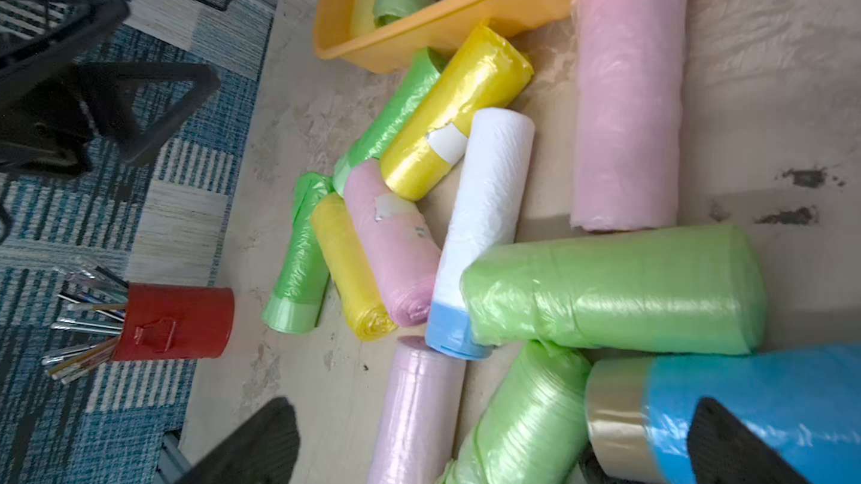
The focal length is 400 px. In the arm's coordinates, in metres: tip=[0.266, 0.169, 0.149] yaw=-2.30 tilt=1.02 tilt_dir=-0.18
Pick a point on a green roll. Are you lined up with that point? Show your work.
Green roll: pixel (508, 450)
Going straight down, the gripper lands at: (649, 399)
Error right in the picture ~ -0.068 m
Error up in the picture ~ -0.026 m
Picture right, in the arm's axes = (cos(yaw), sin(yaw)) = (cos(-2.30), sin(-2.30)) = (-0.666, -0.746)
Picture up, in the arm's axes = (-sin(yaw), cos(yaw)) = (0.746, -0.666)
Move = error right * picture right + error up * picture up = -0.068 * (-0.666, -0.746) + (-0.026) * (0.746, -0.666) = (0.026, 0.068) m
Target = tip + move = (0.266, 0.169) + (0.026, 0.068) = (0.292, 0.237) m
Distance to move = sqrt(0.026**2 + 0.068**2) = 0.073 m
Lined up (within 0.02 m)? 0.073 >= 0.02, so no
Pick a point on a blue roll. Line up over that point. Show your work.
Blue roll: pixel (857, 401)
Going straight down, the gripper lands at: (649, 399)
Error right in the picture ~ 0.067 m
Error up in the picture ~ 0.003 m
Picture right, in the arm's axes = (cos(yaw), sin(yaw)) = (cos(-2.30), sin(-2.30)) = (-0.666, -0.746)
Picture up, in the arm's axes = (-sin(yaw), cos(yaw)) = (0.746, -0.666)
Move = error right * picture right + error up * picture up = 0.067 * (-0.666, -0.746) + 0.003 * (0.746, -0.666) = (-0.042, -0.052) m
Target = tip + move = (0.266, 0.169) + (-0.042, -0.052) = (0.224, 0.117) m
Distance to move = sqrt((-0.042)**2 + (-0.052)**2) = 0.067 m
Lined up before the move (within 0.02 m)? 0.067 >= 0.02, so no
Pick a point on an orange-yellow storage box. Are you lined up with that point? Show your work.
Orange-yellow storage box: pixel (520, 4)
Going straight down, the gripper lands at: (649, 399)
Error right in the picture ~ -0.048 m
Error up in the picture ~ 0.210 m
Picture right, in the arm's axes = (cos(yaw), sin(yaw)) = (cos(-2.30), sin(-2.30)) = (-0.666, -0.746)
Picture up, in the arm's axes = (-sin(yaw), cos(yaw)) = (0.746, -0.666)
Move = error right * picture right + error up * picture up = -0.048 * (-0.666, -0.746) + 0.210 * (0.746, -0.666) = (0.189, -0.104) m
Target = tip + move = (0.266, 0.169) + (0.189, -0.104) = (0.455, 0.065) m
Distance to move = sqrt(0.189**2 + (-0.104)**2) = 0.216 m
Lined up (within 0.02 m)? 0.216 >= 0.02, so no
